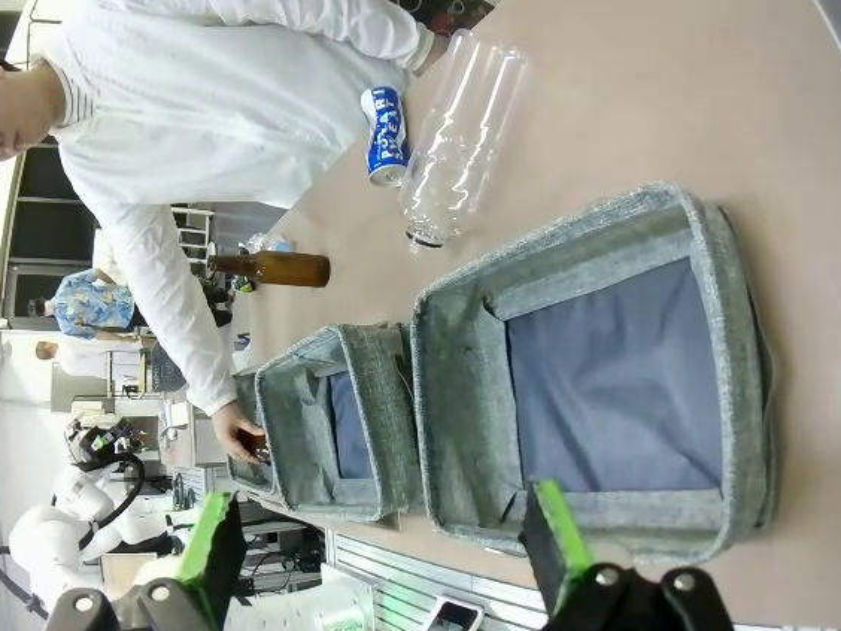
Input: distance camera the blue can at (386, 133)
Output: Around 25.0 inches.
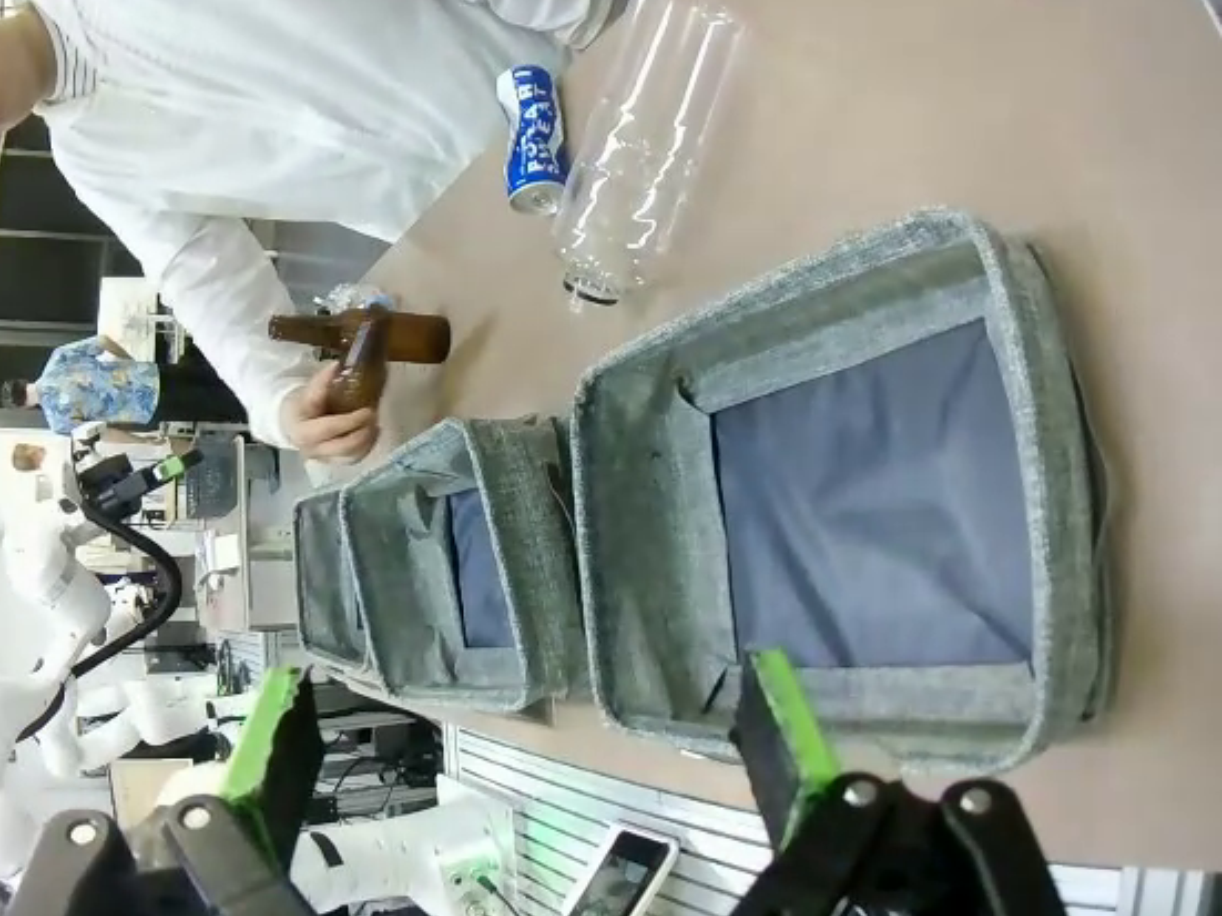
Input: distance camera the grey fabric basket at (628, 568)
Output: Around 19.3 inches.
